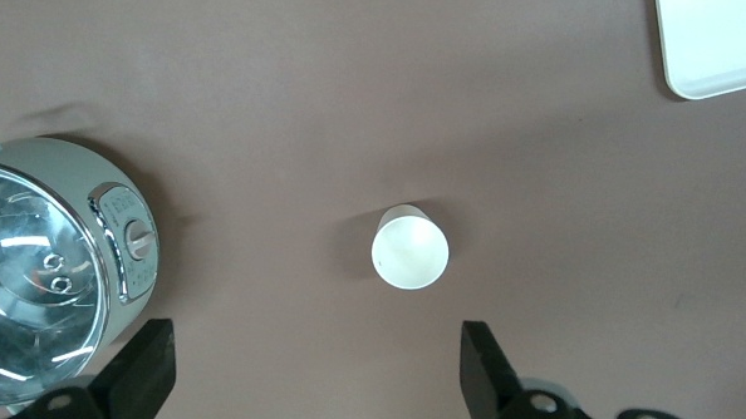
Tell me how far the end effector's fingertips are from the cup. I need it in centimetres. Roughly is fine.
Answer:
Approx. 34 centimeters.
